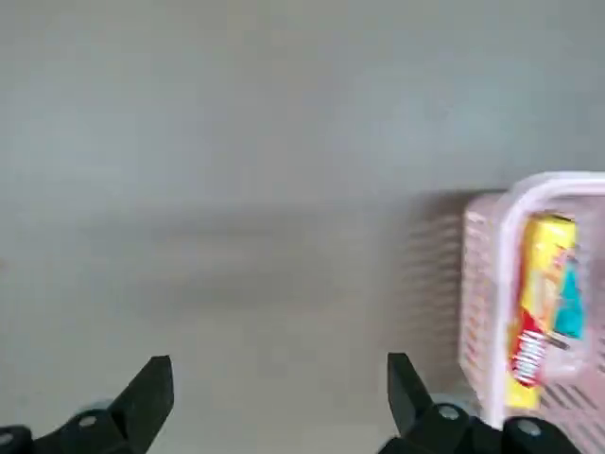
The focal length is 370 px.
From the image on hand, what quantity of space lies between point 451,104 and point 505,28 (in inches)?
3.86

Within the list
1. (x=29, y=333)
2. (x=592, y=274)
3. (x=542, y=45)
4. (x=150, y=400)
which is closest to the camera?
(x=150, y=400)

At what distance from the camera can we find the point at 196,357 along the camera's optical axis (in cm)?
49.3

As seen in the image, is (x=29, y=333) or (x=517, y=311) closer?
(x=517, y=311)

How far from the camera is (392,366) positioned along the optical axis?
13.1 cm

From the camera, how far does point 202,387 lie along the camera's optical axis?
0.499 meters

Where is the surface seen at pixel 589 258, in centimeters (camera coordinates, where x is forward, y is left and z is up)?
(43.5, -34.2, -3.6)

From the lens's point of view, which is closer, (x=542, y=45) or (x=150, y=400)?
(x=150, y=400)

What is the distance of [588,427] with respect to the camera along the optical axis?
377mm

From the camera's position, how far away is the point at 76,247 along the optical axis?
1.581 ft

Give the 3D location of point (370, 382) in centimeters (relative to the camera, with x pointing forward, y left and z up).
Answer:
(48.1, -8.7, -20.3)

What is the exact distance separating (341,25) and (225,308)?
37.5 cm

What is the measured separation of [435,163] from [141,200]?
36.8cm

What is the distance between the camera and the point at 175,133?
0.451 meters

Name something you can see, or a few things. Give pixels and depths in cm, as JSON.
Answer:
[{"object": "basket", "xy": [484, 284], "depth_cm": 33.3}]

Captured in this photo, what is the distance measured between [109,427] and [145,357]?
45.0cm

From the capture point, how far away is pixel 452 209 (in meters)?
0.440

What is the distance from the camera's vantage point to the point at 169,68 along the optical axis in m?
0.440
